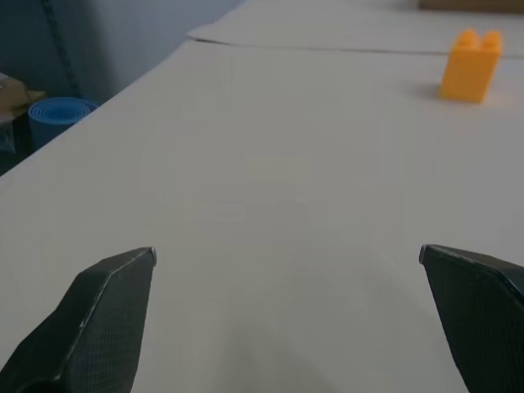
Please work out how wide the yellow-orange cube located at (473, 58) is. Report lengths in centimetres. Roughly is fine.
3
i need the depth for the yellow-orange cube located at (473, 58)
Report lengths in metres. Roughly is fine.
0.26
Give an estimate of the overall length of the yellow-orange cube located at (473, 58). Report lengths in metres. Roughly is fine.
0.04
